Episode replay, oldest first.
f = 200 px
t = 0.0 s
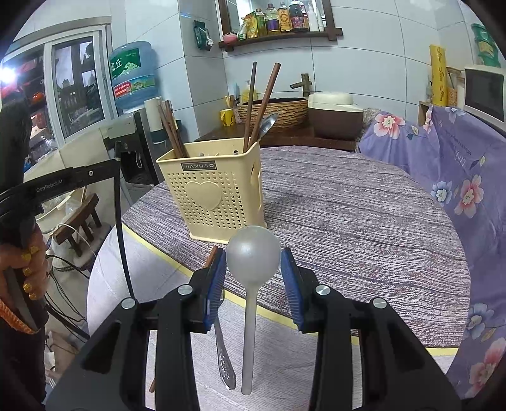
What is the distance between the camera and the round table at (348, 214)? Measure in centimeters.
32.9

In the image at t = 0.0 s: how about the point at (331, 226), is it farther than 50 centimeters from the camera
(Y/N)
N

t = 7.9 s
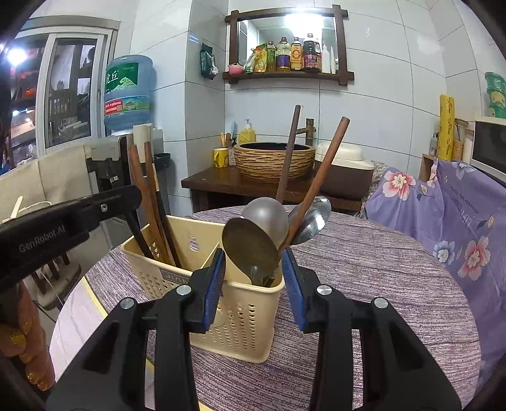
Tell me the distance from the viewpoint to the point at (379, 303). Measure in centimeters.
6.4

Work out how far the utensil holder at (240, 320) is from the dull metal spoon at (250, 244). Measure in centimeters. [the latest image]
6.6

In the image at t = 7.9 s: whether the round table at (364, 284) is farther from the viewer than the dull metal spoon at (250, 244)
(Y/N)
Y

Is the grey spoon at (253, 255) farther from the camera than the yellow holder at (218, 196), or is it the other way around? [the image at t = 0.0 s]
yellow holder

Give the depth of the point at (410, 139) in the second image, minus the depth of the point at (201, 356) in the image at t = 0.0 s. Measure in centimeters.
65.9

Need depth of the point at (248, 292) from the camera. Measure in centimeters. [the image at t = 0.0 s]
11.5

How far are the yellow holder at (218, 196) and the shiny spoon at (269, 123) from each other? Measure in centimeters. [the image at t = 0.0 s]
11.7

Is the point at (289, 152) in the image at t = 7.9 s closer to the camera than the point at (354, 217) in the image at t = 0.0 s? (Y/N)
Y

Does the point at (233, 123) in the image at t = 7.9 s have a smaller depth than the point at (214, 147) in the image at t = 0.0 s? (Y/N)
N

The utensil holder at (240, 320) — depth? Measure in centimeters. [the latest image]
13.5

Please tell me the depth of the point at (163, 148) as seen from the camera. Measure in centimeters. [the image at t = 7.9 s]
92.2

